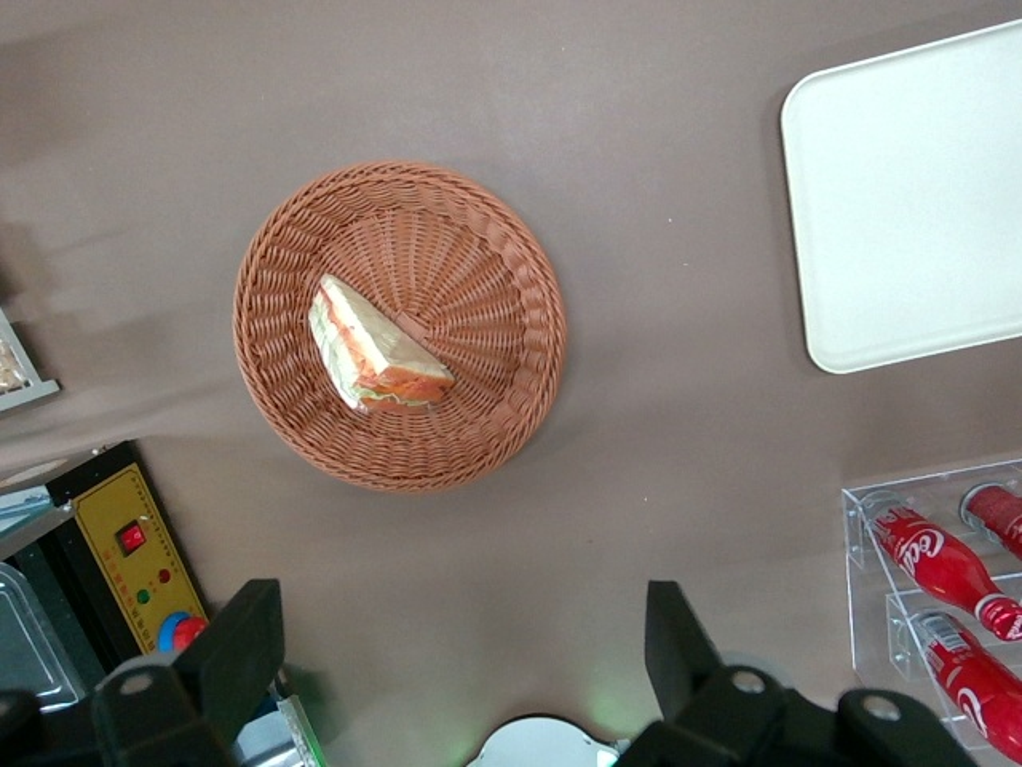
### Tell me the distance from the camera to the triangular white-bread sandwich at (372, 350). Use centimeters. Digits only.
48.2

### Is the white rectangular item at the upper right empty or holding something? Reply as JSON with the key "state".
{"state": "empty"}

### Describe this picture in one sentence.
A robot gripper is above a grey-brown surface holding a round wicker basket with a wrapped sandwich in it, a white tray, red bottles in a clear rack, and a black and yellow machine at the left.

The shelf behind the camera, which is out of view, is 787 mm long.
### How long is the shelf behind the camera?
The shelf behind the camera is 787 mm long.

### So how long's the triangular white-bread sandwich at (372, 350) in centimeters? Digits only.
13.5

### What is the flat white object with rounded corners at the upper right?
A white tray

